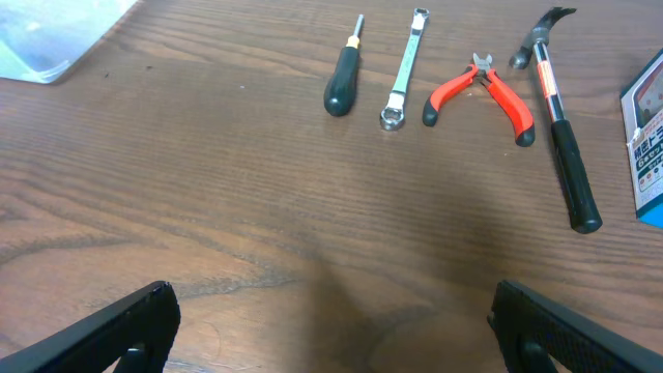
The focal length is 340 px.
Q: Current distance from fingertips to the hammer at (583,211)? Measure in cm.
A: 19.8
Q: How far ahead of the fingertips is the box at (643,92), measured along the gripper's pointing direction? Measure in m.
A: 0.187
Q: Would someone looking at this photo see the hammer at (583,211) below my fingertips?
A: no
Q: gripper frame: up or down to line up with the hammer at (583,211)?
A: down
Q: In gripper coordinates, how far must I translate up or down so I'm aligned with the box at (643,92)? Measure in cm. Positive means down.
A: -3.0
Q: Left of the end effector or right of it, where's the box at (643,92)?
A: right
